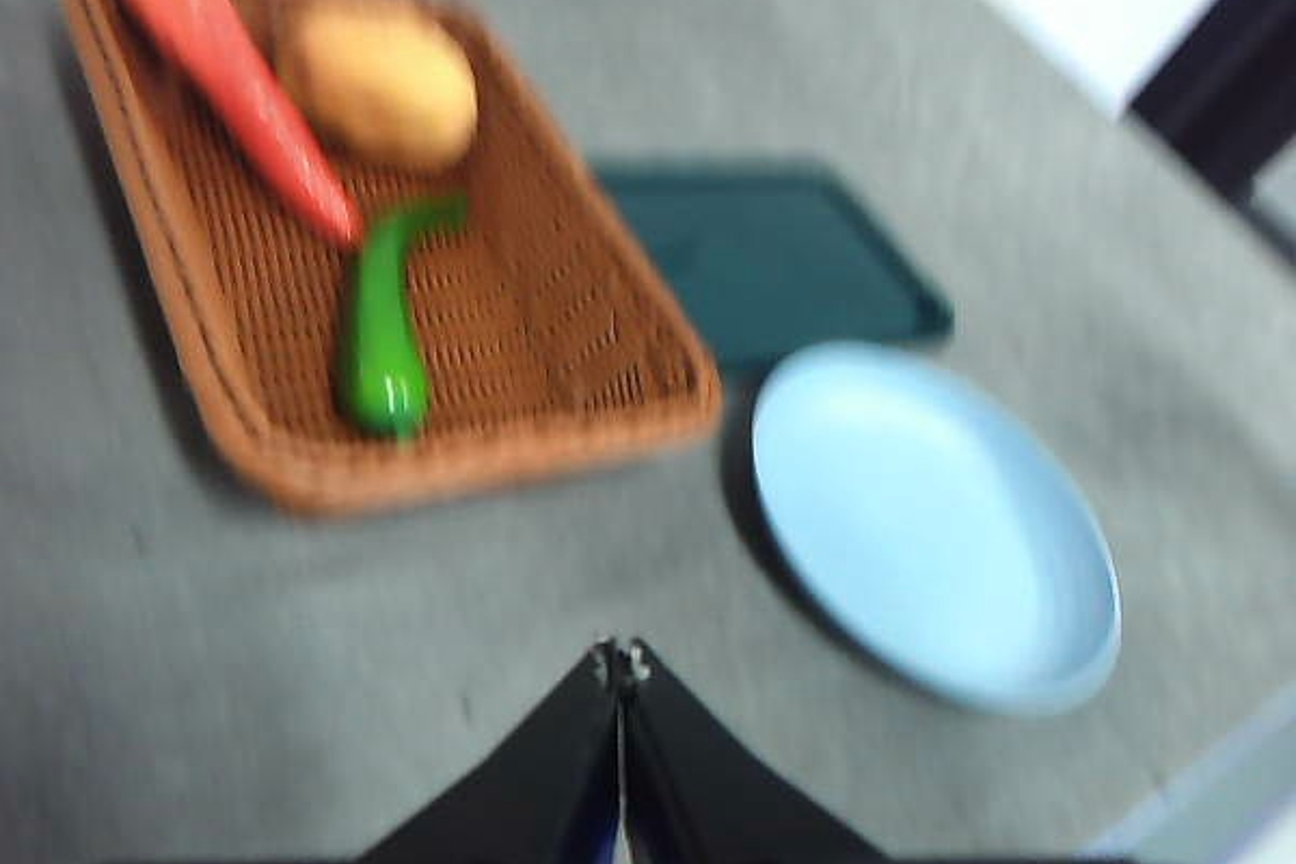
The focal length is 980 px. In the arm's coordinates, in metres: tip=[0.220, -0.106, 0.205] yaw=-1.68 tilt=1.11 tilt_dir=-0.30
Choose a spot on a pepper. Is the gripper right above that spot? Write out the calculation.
Pepper: pixel (383, 322)
Where the gripper would land: below the picture
Gap right in the picture ~ -0.040 m
Gap up in the picture ~ 0.224 m
Picture right, in the arm's axes = (cos(yaw), sin(yaw)) = (cos(-1.68), sin(-1.68)) = (-0.109, -0.994)
Picture up, in the arm's axes = (-sin(yaw), cos(yaw)) = (0.994, -0.109)
Move = gap right * picture right + gap up * picture up = -0.040 * (-0.109, -0.994) + 0.224 * (0.994, -0.109) = (0.227, 0.015) m
New position = tip + move = (0.220, -0.106) + (0.227, 0.015) = (0.447, -0.091) m
Distance to move = sqrt(0.227**2 + 0.015**2) = 0.227 m
Lined up (within 0.02 m)? 0.227 >= 0.02, so no
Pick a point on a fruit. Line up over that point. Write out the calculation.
Fruit: pixel (379, 83)
Where the gripper would land: below the picture
Gap right in the picture ~ -0.065 m
Gap up in the picture ~ 0.350 m
Picture right, in the arm's axes = (cos(yaw), sin(yaw)) = (cos(-1.68), sin(-1.68)) = (-0.109, -0.994)
Picture up, in the arm's axes = (-sin(yaw), cos(yaw)) = (0.994, -0.109)
Move = gap right * picture right + gap up * picture up = -0.065 * (-0.109, -0.994) + 0.350 * (0.994, -0.109) = (0.355, 0.026) m
New position = tip + move = (0.220, -0.106) + (0.355, 0.026) = (0.575, -0.080) m
Distance to move = sqrt(0.355**2 + 0.026**2) = 0.356 m
Lined up to begin with (within 0.02 m)? 0.356 >= 0.02, so no
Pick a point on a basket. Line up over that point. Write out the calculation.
Basket: pixel (240, 417)
Where the gripper would land: below the picture
Gap right in the picture ~ -0.073 m
Gap up in the picture ~ 0.144 m
Picture right, in the arm's axes = (cos(yaw), sin(yaw)) = (cos(-1.68), sin(-1.68)) = (-0.109, -0.994)
Picture up, in the arm's axes = (-sin(yaw), cos(yaw)) = (0.994, -0.109)
Move = gap right * picture right + gap up * picture up = -0.073 * (-0.109, -0.994) + 0.144 * (0.994, -0.109) = (0.151, 0.057) m
New position = tip + move = (0.220, -0.106) + (0.151, 0.057) = (0.371, -0.049) m
Distance to move = sqrt(0.151**2 + 0.057**2) = 0.161 m
Lined up to begin with (within 0.02 m)? 0.161 >= 0.02, so no
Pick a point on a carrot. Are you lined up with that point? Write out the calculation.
Carrot: pixel (240, 85)
Where the gripper would land: below the picture
Gap right in the picture ~ -0.115 m
Gap up in the picture ~ 0.317 m
Picture right, in the arm's axes = (cos(yaw), sin(yaw)) = (cos(-1.68), sin(-1.68)) = (-0.109, -0.994)
Picture up, in the arm's axes = (-sin(yaw), cos(yaw)) = (0.994, -0.109)
Move = gap right * picture right + gap up * picture up = -0.115 * (-0.109, -0.994) + 0.317 * (0.994, -0.109) = (0.328, 0.080) m
New position = tip + move = (0.220, -0.106) + (0.328, 0.080) = (0.548, -0.026) m
Distance to move = sqrt(0.328**2 + 0.080**2) = 0.338 m
Lined up (within 0.02 m)? 0.338 >= 0.02, so no
